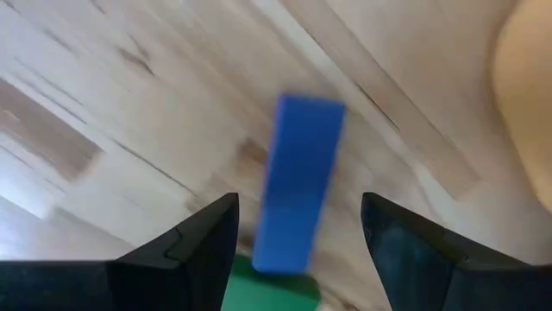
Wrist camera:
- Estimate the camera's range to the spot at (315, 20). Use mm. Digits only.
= 104
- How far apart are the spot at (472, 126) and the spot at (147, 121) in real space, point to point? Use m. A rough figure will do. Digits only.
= 0.14
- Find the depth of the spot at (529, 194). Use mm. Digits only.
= 142
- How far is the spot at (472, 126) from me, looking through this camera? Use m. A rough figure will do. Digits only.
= 0.13
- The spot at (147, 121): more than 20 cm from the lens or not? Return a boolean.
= False
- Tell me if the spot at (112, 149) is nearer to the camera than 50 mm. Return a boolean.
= False
